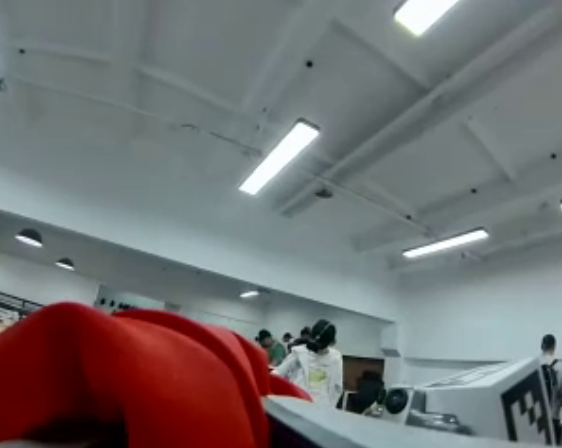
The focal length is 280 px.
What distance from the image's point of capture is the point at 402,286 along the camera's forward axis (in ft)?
19.291

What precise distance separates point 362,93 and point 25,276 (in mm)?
6722

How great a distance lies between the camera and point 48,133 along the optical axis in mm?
3349

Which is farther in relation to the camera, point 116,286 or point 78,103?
point 116,286

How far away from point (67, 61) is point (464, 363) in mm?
7353

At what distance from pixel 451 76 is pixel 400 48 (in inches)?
20.02

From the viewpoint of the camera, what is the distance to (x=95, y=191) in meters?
3.494

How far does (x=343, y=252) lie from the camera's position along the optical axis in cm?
544.0

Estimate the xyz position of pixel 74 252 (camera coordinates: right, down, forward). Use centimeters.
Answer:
(-383.9, 45.8, 445.0)

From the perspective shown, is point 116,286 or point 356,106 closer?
point 356,106

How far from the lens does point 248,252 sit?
446.9 centimetres

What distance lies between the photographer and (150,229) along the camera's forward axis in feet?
12.339

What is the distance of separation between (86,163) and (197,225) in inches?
75.87

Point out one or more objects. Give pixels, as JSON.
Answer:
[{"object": "red garment", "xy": [165, 433]}]

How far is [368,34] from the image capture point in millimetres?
2328

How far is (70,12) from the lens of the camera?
2088mm

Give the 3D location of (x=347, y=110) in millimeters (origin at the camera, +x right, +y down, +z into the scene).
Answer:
(758, -1266, 3182)

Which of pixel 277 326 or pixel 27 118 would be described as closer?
pixel 27 118
